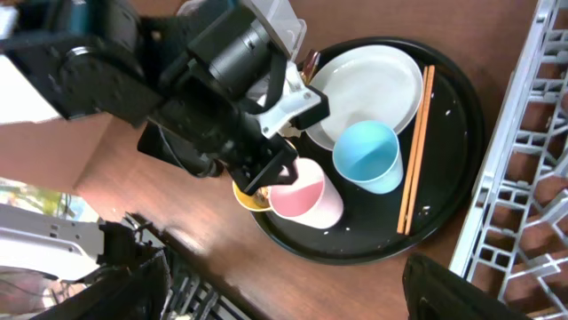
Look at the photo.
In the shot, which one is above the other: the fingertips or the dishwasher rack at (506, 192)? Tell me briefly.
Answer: In the shot, the dishwasher rack at (506, 192) is above the fingertips.
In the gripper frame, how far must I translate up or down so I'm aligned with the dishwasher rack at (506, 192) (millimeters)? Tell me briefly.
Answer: Move 91 mm down.
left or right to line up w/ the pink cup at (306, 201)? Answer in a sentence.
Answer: In the photo, the pink cup at (306, 201) is found to the right of the gripper.
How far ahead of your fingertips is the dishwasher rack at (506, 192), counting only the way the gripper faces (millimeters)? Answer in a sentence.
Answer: The axial distance from the jaws to the dishwasher rack at (506, 192) is 198 mm.
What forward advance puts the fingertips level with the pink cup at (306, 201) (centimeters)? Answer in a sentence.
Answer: The approach depth from the fingertips to the pink cup at (306, 201) is about 23.7 cm.
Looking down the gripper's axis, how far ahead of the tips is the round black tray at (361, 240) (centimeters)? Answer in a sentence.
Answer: The forward offset of the round black tray at (361, 240) from the gripper's fingertips along the approach axis is 23.0 cm.
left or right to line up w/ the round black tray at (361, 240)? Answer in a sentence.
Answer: To bring the tool in line with the round black tray at (361, 240), nudge it right.
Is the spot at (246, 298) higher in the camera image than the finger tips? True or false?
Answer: False.
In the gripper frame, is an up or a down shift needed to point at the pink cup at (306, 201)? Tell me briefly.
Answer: Move the gripper down.
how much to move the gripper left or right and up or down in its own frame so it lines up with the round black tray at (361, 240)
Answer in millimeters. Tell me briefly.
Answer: Go 104 mm right and 184 mm down.
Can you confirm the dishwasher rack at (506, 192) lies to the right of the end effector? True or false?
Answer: True
